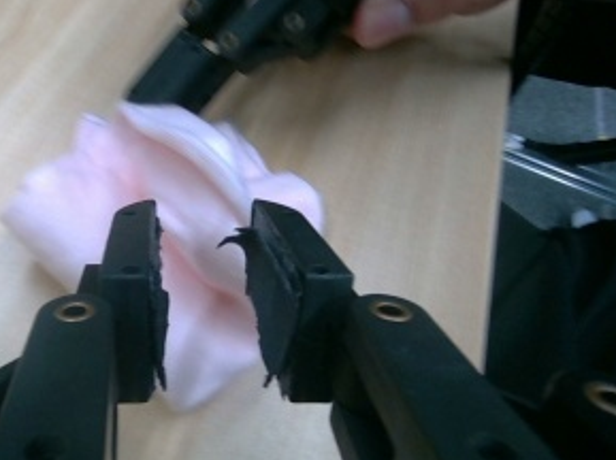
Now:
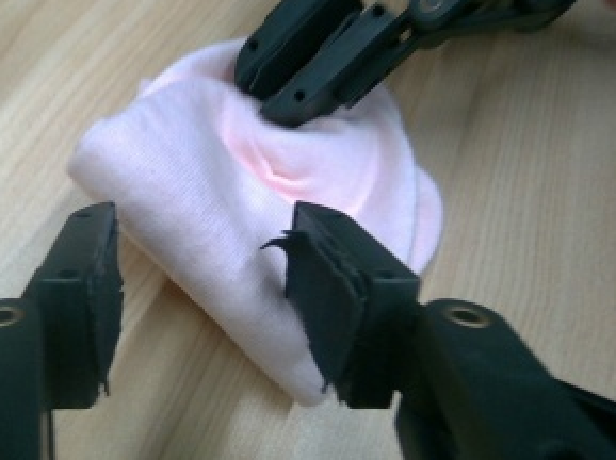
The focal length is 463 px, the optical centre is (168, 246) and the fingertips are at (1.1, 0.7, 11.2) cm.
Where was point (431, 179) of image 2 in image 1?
[309, 185]
